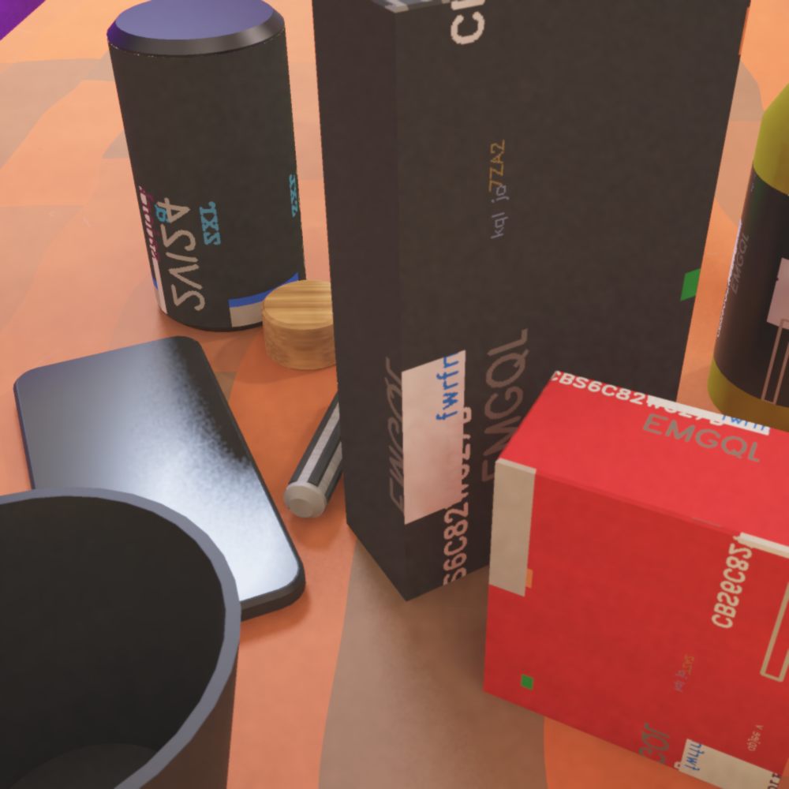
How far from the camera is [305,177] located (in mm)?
545

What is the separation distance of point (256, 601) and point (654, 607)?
12.0 cm

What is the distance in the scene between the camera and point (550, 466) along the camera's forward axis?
0.731ft

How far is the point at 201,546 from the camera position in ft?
0.699

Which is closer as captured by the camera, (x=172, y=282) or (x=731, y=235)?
(x=172, y=282)

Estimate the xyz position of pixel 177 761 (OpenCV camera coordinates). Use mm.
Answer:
(-38, 64, 175)

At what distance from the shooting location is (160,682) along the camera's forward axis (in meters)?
0.246

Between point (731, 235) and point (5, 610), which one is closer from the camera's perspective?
point (5, 610)

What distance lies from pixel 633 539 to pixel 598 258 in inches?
3.22

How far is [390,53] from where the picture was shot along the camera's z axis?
20.5 cm

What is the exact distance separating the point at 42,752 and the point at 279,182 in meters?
0.228

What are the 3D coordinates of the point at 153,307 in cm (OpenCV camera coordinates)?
(-10.6, -3.8, 44.1)

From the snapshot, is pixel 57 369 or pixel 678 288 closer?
pixel 678 288

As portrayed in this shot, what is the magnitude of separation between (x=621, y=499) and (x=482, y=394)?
0.212 feet

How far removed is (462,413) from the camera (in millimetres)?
270

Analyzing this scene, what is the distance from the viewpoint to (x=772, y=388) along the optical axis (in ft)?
1.146

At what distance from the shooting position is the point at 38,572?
9.24 inches
